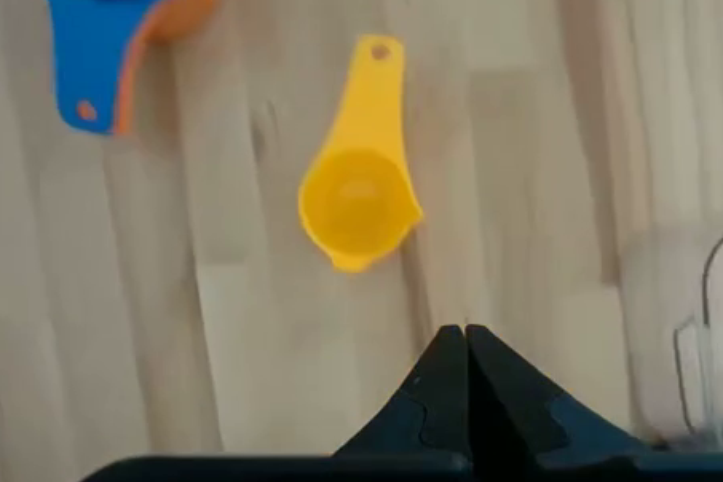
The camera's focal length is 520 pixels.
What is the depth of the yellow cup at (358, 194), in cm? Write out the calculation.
Physical size ≈ 10.8 cm
Edges: (346, 82), (366, 268)
Apparent size = √((366 - 346)² + (268 - 82)²) = 187 px
Distance from the camera = focal length × physical size / apparent size = 520 × 10.8 / 187 = 30.0 cm
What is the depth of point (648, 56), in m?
0.346
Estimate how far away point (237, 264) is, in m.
0.329
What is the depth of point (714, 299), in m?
0.364
